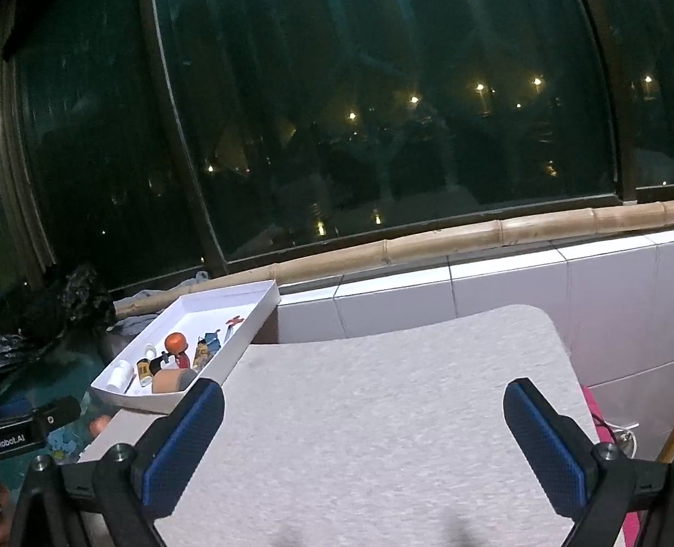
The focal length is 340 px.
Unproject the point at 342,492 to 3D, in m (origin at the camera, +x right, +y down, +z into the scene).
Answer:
(0.001, 0.171, 0.221)

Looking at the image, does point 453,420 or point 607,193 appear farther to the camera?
point 607,193

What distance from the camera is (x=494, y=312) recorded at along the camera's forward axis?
0.372m

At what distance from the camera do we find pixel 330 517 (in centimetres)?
20.3

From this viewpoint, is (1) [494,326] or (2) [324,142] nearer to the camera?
(1) [494,326]

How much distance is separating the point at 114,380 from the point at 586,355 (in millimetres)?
828

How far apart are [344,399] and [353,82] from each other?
20.22 inches

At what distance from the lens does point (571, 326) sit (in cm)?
47.8

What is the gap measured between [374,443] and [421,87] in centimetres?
54.6

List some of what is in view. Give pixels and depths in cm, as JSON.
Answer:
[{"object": "tray", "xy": [244, 336], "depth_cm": 47.3}, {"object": "bamboo pole", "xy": [475, 236], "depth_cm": 51.6}, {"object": "white tiled ledge", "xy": [611, 289], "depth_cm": 43.7}]

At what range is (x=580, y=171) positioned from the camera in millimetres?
483

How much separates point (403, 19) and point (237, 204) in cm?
49.3

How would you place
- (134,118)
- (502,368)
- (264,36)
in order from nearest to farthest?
(502,368) → (264,36) → (134,118)

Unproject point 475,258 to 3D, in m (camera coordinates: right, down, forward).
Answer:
(0.235, -0.027, 0.535)

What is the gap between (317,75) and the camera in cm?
53.8

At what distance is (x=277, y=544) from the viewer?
0.188 meters

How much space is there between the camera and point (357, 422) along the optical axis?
290 mm

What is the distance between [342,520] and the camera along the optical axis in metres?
0.198
